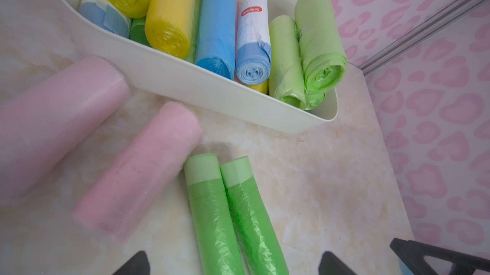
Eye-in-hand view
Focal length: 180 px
[request] Side offset from my fingertips to the storage box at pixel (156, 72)? Roughly is fine.
[reply] 8 centimetres left
[request] If the jaws kept going straight ahead, would they pass within 4 centimetres of the pale green roll at pixel (286, 79)? Write 1 for yes and 0 for no.
[reply] 0
[request] Lateral offset direction of the blue roll at pixel (216, 36) relative to the TCP: left or right?
[reply] Left
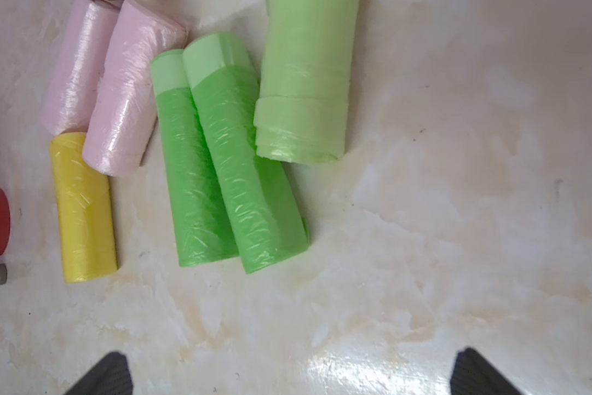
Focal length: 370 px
[request] Side offset from my fingertips to the green roll at pixel (268, 226)? Roughly is fine.
[reply] 1 centimetre left
